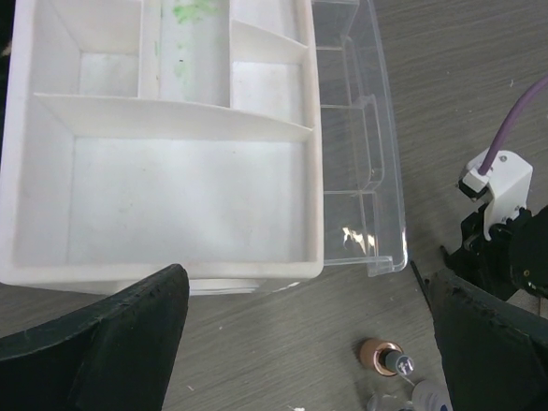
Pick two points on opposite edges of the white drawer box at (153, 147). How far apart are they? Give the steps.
True size ≈ 17.7 cm
Opposite edges: (2, 147), (321, 147)
Size in the image = 321 − 2 = 319 px
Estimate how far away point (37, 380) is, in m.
0.07
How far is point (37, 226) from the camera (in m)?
0.21
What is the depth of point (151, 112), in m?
0.24
